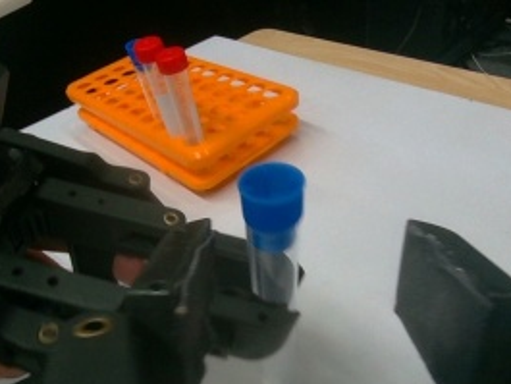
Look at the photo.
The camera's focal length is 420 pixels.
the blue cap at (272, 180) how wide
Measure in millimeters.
roughly 14 millimeters
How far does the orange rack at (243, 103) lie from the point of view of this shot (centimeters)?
roughly 36.8 centimeters
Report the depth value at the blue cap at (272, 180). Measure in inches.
roughly 4.0 inches
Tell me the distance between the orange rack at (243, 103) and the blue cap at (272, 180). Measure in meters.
roughly 0.284 meters
